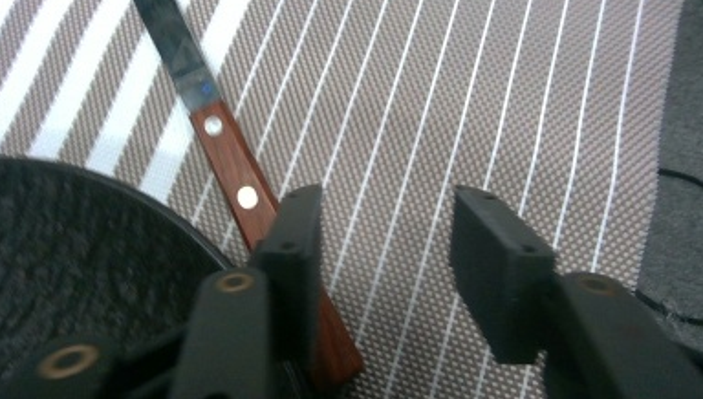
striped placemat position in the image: <476, 85>
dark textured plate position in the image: <63, 257>
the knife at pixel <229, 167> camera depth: 130 mm
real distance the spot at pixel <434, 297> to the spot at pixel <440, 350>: 16 mm
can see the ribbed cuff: No
